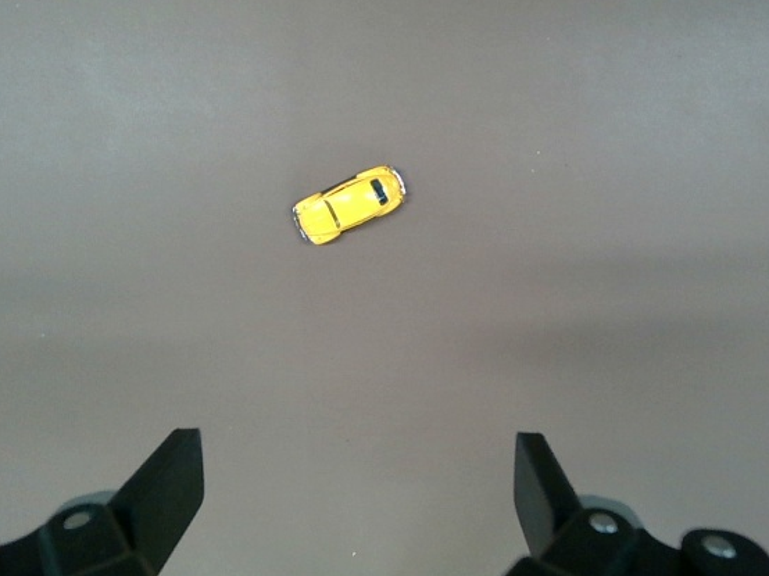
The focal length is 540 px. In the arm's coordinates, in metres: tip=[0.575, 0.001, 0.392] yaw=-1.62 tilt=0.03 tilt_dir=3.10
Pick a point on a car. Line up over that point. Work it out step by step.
Car: pixel (365, 197)
Where the gripper would land: (384, 250)
Offset right in the image ≈ -0.017 m
Offset up in the image ≈ 0.056 m
Image right, in the arm's axes = (cos(yaw), sin(yaw)) = (cos(-1.62), sin(-1.62)) = (-0.049, -0.999)
Image up, in the arm's axes = (-sin(yaw), cos(yaw)) = (0.999, -0.049)
Move = offset right × image right + offset up × image up = -0.017 × (-0.049, -0.999) + 0.056 × (0.999, -0.049) = (0.057, 0.014) m
Target = tip + move = (0.575, 0.001) + (0.057, 0.014) = (0.632, 0.015) m
Length of the move = √(0.057² + 0.014²) = 0.059 m
Already lined up (within 0.02 m)? 0.059 ≥ 0.02, so no
